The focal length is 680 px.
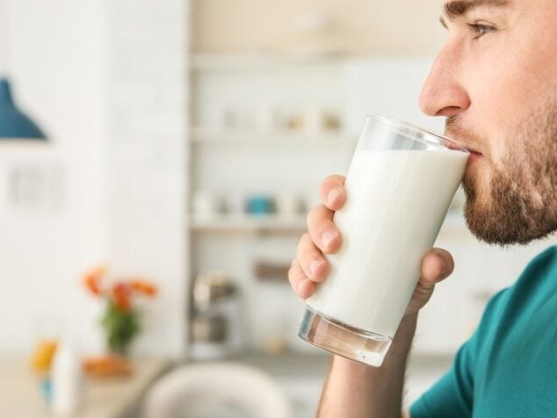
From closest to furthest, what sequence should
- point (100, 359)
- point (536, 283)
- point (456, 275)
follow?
point (536, 283) < point (100, 359) < point (456, 275)

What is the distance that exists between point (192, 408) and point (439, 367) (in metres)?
1.29

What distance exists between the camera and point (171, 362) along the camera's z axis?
3.57 m

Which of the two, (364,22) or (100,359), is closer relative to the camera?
(100,359)

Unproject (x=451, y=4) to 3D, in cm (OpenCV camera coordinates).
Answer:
(21, -24, 81)

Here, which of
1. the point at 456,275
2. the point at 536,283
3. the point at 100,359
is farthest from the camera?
the point at 456,275

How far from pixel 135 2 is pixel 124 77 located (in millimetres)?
394

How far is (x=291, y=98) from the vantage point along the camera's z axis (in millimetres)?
3822

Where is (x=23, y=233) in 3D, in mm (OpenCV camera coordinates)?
(-1409, 137, 3771)

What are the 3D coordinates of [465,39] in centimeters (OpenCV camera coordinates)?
(22, -20, 80)

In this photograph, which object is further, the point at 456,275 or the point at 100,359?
the point at 456,275

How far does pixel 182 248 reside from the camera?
361 cm

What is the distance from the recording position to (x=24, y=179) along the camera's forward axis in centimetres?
376

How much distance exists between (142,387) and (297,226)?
1209 mm

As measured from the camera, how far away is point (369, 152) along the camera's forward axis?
0.80 metres

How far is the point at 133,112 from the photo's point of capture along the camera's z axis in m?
3.56

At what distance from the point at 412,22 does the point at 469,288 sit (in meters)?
1.51

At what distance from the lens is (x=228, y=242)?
12.6 ft

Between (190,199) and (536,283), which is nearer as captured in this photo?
(536,283)

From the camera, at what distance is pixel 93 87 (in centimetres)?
375

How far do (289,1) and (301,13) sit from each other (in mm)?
95

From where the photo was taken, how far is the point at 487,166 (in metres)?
0.75

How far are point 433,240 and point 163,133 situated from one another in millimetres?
2928
